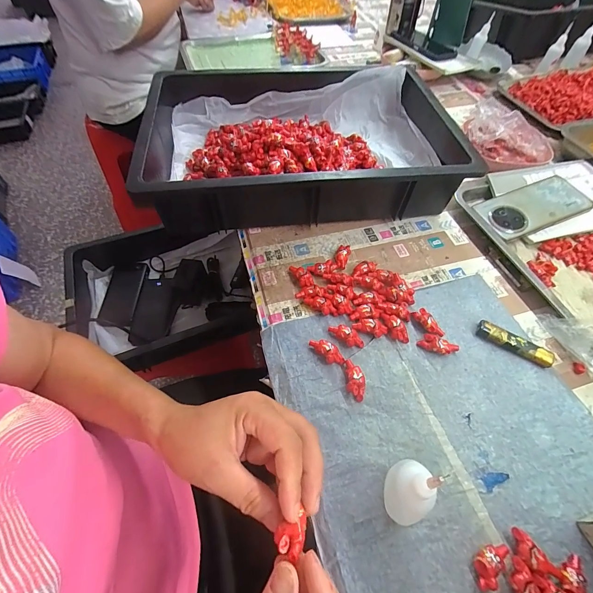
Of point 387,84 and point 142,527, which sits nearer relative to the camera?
point 142,527

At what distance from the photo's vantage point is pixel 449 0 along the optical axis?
70.9cm

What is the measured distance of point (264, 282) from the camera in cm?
40.9

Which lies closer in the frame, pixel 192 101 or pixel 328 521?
pixel 328 521

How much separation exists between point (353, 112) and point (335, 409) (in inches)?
21.39

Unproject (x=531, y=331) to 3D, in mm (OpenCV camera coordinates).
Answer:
(281, 43, 378)

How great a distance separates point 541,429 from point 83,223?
175.2 cm

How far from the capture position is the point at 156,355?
1.863ft

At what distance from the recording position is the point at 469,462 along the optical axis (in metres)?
0.296

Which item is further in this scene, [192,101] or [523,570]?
[192,101]

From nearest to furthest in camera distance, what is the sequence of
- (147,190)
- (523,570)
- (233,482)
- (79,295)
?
(233,482) → (523,570) → (147,190) → (79,295)

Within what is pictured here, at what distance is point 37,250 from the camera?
4.533 ft

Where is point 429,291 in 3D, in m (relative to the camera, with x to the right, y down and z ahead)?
(0.170, -0.006, 0.404)

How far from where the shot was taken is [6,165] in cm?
179.3

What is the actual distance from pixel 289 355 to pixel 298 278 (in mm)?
102

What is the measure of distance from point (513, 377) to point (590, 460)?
92mm

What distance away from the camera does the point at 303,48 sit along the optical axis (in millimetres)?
778

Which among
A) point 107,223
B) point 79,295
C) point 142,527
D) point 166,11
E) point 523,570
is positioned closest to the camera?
point 523,570

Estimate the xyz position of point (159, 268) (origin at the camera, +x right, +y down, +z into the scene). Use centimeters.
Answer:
(-32.4, -6.7, 74.6)

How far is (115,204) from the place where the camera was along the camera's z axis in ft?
4.558

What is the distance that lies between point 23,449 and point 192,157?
0.456 m

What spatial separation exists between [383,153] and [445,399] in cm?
41.0

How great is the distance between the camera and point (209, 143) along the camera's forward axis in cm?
53.9
